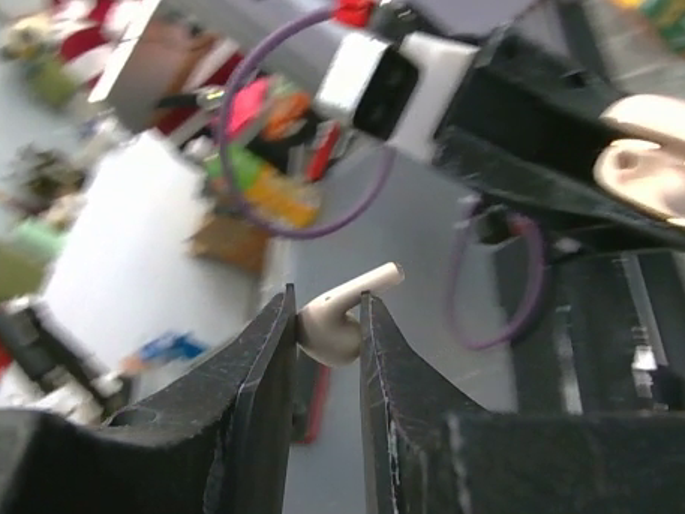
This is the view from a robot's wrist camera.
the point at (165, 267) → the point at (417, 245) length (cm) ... 191
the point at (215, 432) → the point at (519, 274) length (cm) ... 53
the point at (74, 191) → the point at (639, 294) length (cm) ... 274
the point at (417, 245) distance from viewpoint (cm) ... 71
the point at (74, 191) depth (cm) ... 274
